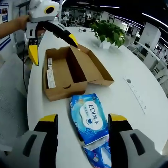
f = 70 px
The potted plant at (110, 31) is at a depth of forty-nine centimetres.
Measured point to point, the potted plant at (110, 31) and the blue-and-white wipes pack at (89, 117) are sixty-six centimetres apart.
Comparing the brown cardboard shoe box at (62, 91) and the point at (120, 61), the more distant object is the point at (120, 61).
The distance between the lens and the blue-and-white wipes pack at (89, 117) is twenty-three centimetres.
